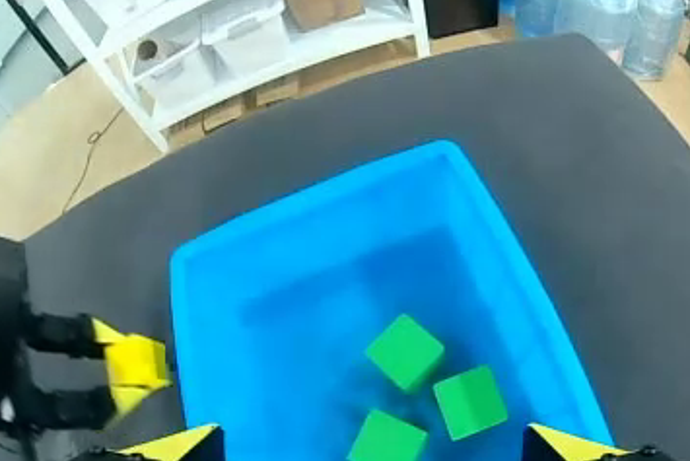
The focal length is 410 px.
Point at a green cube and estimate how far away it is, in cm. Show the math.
Position in the image: (473, 407)
Opposite edges: (441, 413), (497, 392)
Span in the image = sqrt((497 - 441)^2 + (413 - 392)^2) = 60 px
Actual span: about 2.9 cm
Distance from the camera = focal length * actual span / span in the image = 410 * 2.9 / 60 = 19.8 cm
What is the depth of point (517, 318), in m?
0.195
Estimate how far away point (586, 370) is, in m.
0.217
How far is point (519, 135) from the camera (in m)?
0.292
